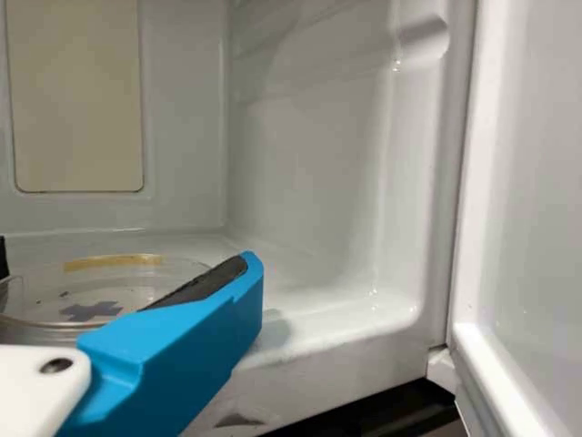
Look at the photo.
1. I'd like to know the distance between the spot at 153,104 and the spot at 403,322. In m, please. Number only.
0.280
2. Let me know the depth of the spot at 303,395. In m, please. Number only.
0.171
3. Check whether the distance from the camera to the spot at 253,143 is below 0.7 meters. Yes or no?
Yes.
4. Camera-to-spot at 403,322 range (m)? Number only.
0.203
